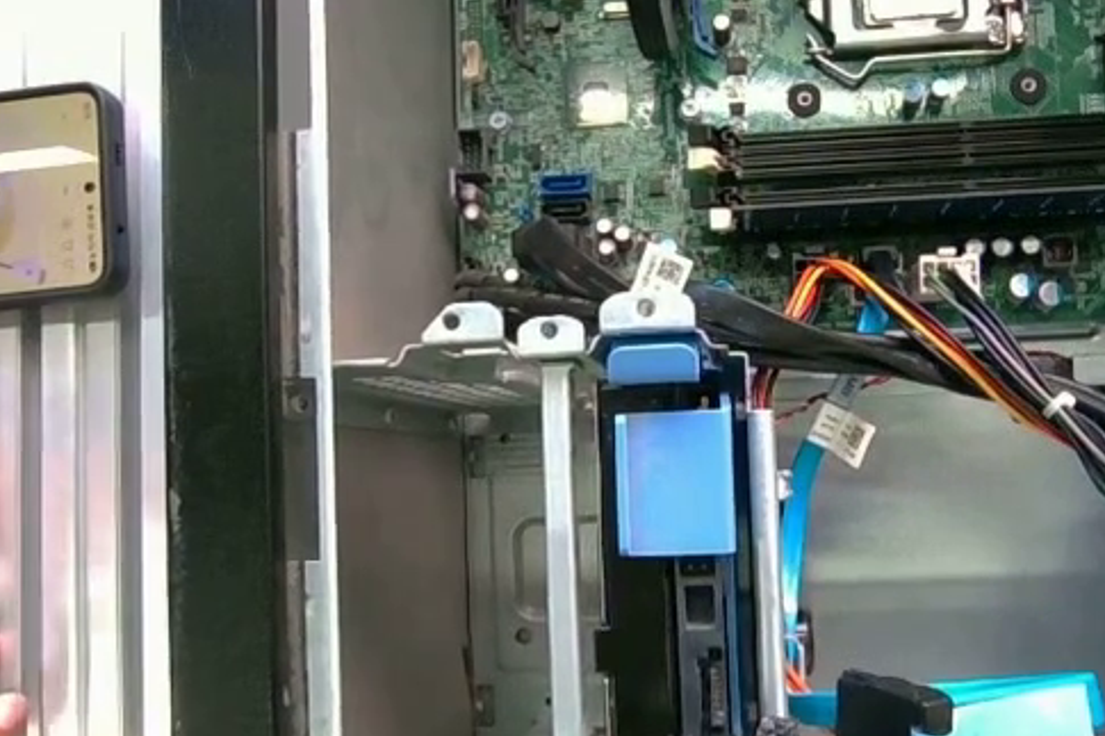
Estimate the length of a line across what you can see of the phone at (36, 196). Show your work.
Actual span ≈ 7.9 cm
Edges: (36, 87), (36, 299)
Apparent span = 299 − 87 = 212 px
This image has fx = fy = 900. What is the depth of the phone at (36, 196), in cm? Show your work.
Distance = focal length × actual span / apparent span = 900 × 7.9 / 212 = 33.5 cm
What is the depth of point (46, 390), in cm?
33.8
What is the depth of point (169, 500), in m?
0.151
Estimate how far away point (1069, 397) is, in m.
0.242
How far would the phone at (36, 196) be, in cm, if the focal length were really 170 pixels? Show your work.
Distance = focal length × actual span / apparent span = 170 × 7.9 / 212 = 6.3 cm
